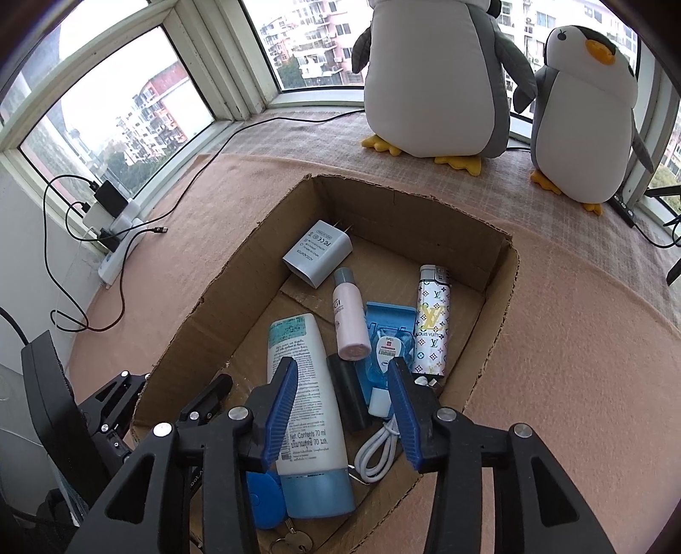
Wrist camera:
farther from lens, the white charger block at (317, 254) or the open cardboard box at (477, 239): white charger block
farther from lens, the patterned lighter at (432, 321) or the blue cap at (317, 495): patterned lighter
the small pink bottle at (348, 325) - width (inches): 0.8
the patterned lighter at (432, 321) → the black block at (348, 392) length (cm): 7.2
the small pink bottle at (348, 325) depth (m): 0.161
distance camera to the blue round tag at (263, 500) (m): 0.133
